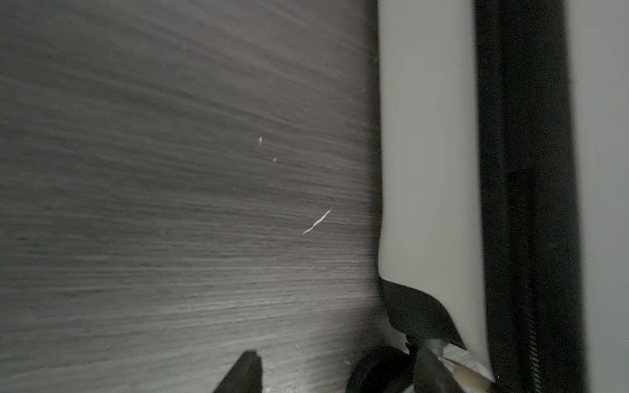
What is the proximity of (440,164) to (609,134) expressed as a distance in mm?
67

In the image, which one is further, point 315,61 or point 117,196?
point 315,61

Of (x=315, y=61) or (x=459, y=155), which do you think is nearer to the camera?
(x=459, y=155)

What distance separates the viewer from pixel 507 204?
4.62 inches

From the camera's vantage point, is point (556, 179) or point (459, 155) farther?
point (459, 155)

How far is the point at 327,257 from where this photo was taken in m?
0.188

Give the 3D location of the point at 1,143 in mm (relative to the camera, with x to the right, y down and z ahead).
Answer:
(-115, -18, 119)

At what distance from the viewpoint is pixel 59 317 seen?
12.2 centimetres

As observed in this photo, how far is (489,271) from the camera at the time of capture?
12.3 centimetres

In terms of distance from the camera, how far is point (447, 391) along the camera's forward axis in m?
0.069

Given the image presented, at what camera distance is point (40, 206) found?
123mm

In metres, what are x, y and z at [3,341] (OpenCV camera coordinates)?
(-0.111, 0.049, 0.115)

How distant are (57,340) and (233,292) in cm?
6.7

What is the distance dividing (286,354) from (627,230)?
0.513ft

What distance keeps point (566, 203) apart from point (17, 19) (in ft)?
0.698

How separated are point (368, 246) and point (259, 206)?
0.082 meters

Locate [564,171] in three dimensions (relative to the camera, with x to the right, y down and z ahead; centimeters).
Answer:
(8.6, -0.8, 9.8)

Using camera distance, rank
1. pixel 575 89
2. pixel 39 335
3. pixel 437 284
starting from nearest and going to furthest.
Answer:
1. pixel 575 89
2. pixel 39 335
3. pixel 437 284

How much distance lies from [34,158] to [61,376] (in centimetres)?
7.9

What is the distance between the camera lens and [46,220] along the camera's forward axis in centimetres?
12.3

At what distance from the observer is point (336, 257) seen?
0.191 m

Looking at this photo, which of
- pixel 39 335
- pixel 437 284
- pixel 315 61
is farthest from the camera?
pixel 315 61

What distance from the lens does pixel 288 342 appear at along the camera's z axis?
170 mm
